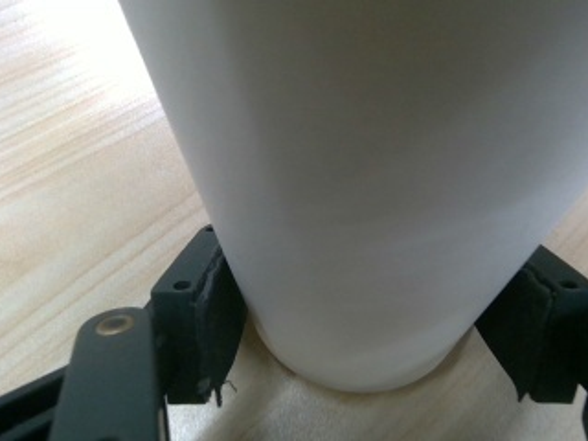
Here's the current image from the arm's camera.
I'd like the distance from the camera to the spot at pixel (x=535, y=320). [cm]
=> 6.8 cm
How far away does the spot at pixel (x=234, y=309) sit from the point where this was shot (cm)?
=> 8.4 cm
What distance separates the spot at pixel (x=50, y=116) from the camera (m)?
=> 0.151 m
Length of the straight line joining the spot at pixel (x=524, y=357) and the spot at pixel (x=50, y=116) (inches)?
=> 6.5 in
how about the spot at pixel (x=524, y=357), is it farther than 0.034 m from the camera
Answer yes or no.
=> yes
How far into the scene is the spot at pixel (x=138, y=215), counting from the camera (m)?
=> 0.127 m
